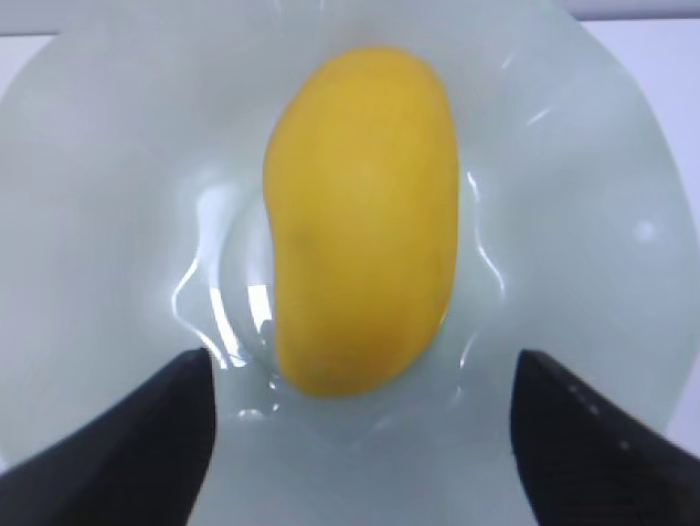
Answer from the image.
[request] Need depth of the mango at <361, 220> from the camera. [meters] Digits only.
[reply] 0.153
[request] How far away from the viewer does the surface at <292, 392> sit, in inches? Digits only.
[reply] 7.7
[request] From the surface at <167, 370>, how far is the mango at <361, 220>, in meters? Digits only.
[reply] 0.069
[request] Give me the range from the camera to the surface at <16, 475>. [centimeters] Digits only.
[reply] 7.3
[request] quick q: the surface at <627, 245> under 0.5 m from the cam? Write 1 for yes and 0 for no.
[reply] 1
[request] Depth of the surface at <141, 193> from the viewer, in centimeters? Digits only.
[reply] 18.4
